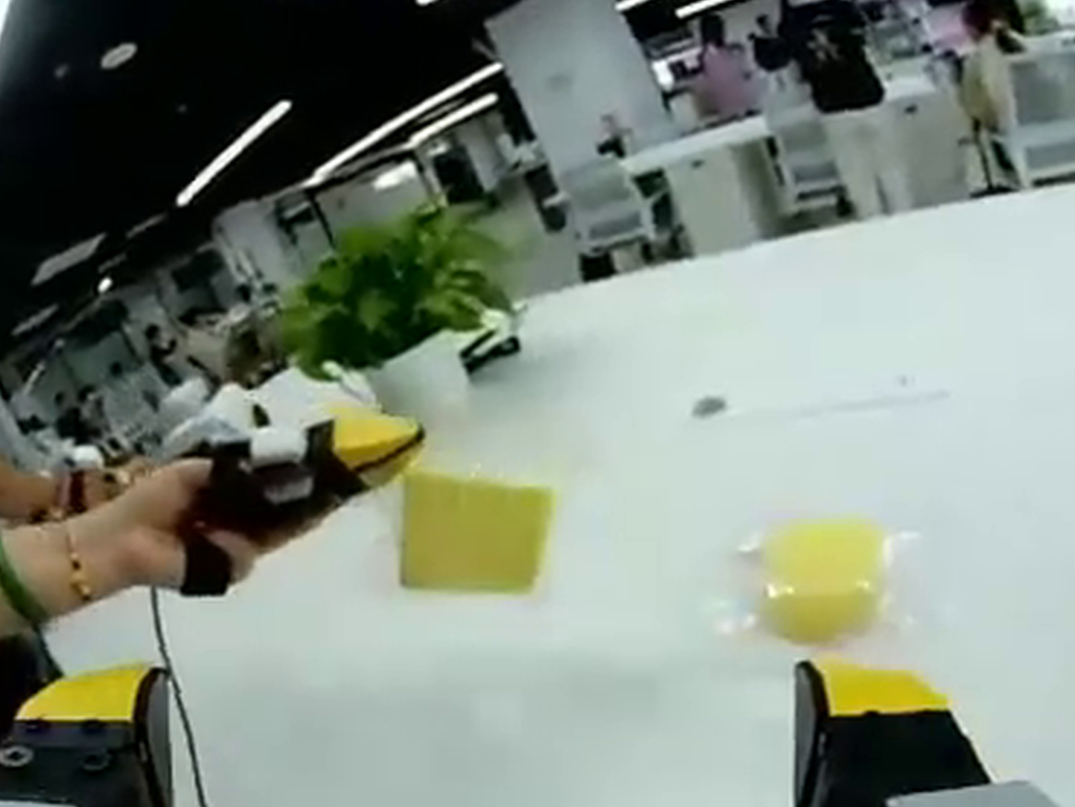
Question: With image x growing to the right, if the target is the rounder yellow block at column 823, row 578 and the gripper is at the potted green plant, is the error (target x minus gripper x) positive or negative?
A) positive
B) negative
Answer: A

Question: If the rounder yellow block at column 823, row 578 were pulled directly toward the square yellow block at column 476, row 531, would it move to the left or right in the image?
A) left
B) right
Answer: A

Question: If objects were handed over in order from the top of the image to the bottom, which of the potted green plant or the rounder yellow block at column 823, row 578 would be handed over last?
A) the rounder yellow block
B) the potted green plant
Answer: A

